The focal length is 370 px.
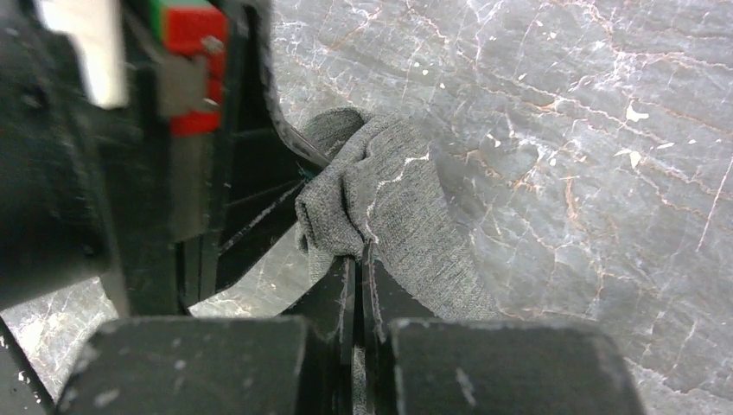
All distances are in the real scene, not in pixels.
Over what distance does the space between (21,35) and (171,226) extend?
37 millimetres

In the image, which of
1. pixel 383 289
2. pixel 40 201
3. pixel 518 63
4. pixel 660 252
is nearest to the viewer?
pixel 40 201

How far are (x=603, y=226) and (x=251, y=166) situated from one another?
7.16 inches

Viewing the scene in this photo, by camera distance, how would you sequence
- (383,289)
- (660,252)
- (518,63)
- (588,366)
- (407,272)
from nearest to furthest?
(588,366) → (383,289) → (407,272) → (660,252) → (518,63)

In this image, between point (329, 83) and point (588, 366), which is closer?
point (588, 366)

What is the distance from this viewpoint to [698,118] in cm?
20.0

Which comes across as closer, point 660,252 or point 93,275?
point 93,275

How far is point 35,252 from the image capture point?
0.214 feet

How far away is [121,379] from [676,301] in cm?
23.6

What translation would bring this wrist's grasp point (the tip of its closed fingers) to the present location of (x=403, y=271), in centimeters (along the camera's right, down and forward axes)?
(1.9, 1.1, 1.5)

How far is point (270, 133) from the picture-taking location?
105mm

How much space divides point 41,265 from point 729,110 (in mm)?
293

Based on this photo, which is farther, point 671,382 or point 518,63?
point 518,63

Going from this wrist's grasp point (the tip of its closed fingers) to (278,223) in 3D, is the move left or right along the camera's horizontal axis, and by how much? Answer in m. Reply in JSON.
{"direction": "left", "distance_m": 0.031}

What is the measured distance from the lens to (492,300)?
192mm

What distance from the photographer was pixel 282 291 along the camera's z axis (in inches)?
8.28

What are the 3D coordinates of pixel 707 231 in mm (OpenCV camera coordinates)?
(175, 11, 189)

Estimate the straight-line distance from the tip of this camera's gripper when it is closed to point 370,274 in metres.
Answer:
0.043

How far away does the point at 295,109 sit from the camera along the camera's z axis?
230 millimetres

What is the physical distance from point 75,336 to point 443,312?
21.6 cm

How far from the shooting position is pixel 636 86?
20.7 centimetres

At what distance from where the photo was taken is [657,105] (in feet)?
0.668

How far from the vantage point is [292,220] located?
0.480 ft

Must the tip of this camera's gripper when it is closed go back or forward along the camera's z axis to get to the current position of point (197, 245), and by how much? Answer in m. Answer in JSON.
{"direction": "back", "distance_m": 0.059}

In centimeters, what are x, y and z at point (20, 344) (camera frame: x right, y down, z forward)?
(-20.7, 8.2, 22.3)

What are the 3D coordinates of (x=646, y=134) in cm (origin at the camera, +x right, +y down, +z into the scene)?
(15.4, -4.0, 20.1)
